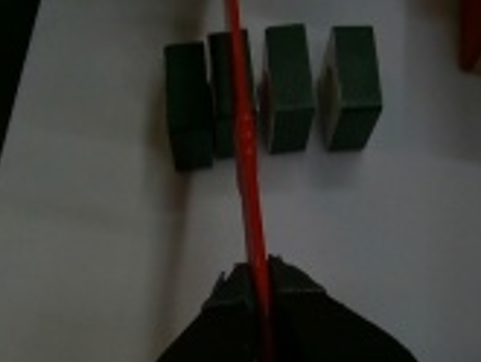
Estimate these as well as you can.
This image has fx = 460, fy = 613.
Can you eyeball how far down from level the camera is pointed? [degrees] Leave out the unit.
65
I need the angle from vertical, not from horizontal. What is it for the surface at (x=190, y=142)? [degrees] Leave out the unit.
0
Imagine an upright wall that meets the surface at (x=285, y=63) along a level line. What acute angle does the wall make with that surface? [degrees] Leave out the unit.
85
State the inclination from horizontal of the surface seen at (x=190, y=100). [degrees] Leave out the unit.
3
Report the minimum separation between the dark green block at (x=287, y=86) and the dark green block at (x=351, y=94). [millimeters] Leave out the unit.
10
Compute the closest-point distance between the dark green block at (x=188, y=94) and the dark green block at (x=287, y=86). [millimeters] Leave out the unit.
27
